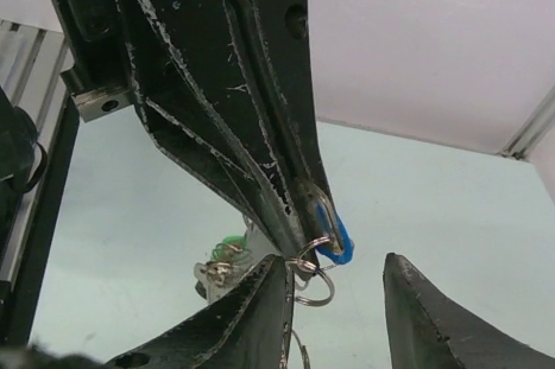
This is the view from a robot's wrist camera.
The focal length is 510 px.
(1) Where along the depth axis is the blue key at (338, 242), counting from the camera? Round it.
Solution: 17 cm.
